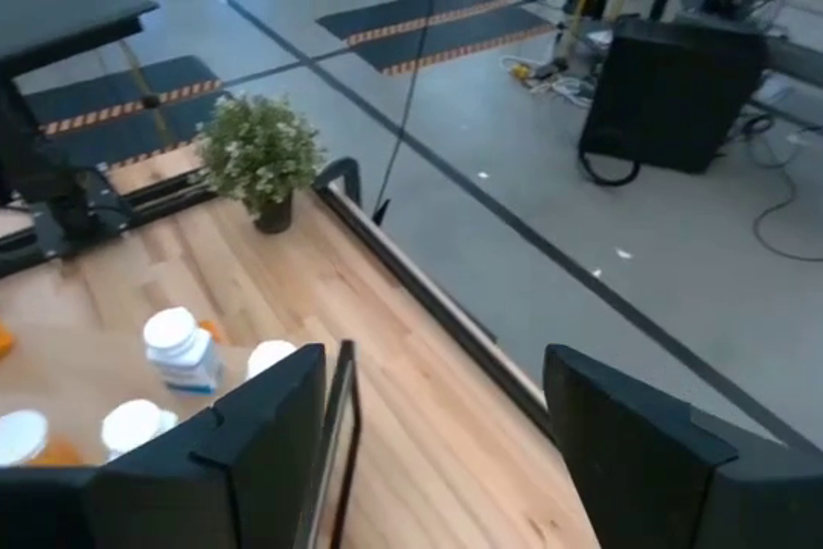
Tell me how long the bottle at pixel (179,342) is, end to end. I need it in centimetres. 8.5 centimetres
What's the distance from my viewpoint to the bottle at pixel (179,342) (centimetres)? 39.9 centimetres
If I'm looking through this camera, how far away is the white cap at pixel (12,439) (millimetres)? 355 millimetres
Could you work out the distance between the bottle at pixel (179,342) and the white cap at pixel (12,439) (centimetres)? 12.9 centimetres
